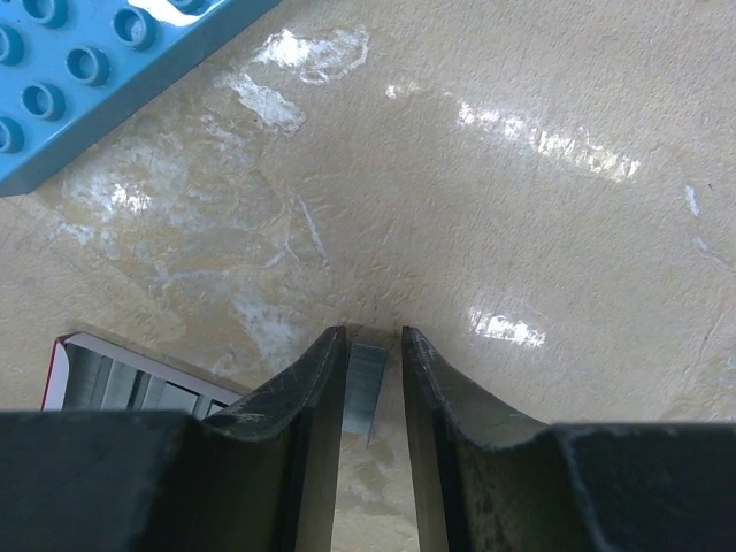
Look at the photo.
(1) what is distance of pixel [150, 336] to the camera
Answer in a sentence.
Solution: The camera sees pixel [150, 336] at a depth of 15.8 cm.
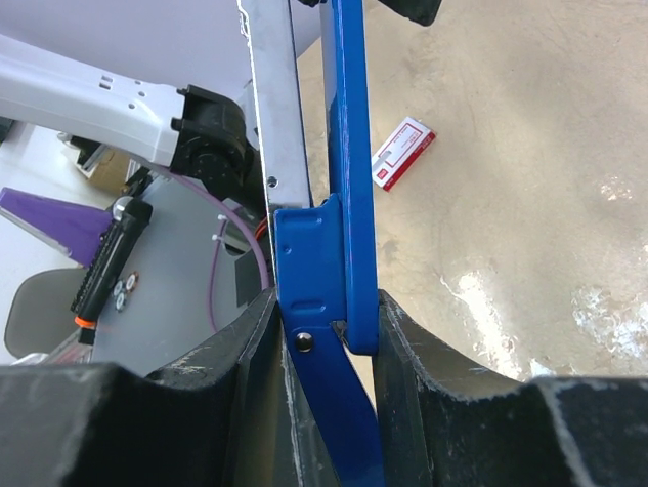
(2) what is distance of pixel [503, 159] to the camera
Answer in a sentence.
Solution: The camera sees pixel [503, 159] at a depth of 31.7 cm.
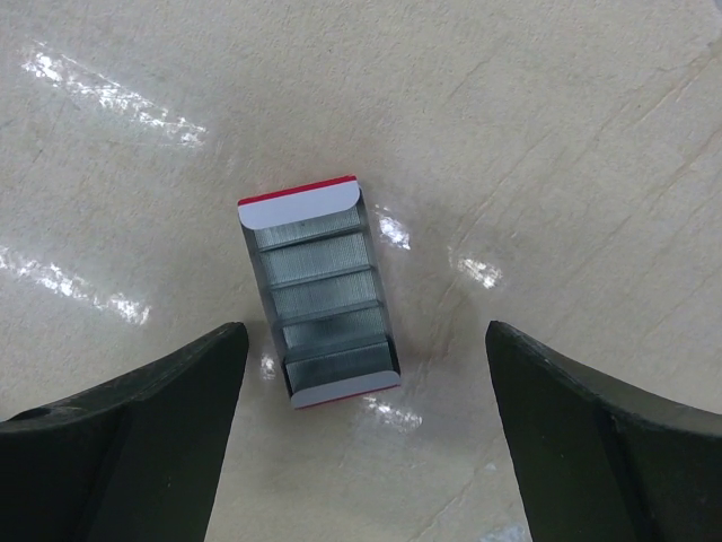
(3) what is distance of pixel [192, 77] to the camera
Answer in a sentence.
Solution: The camera sees pixel [192, 77] at a depth of 13.8 cm.
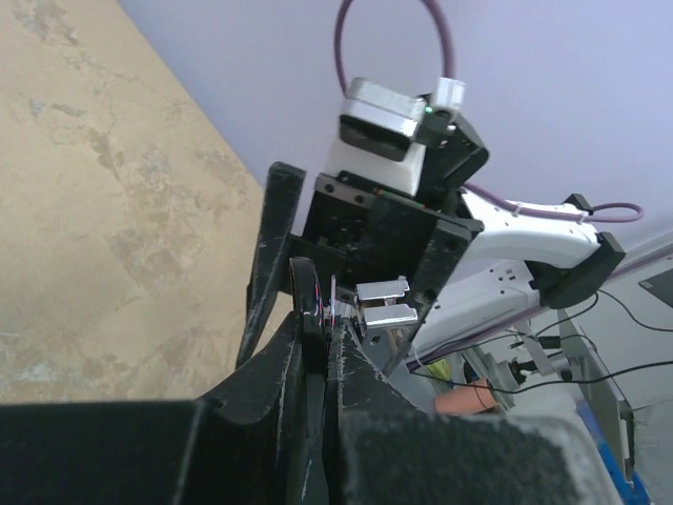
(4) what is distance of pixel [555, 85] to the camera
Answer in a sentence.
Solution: The camera sees pixel [555, 85] at a depth of 66.7 cm.
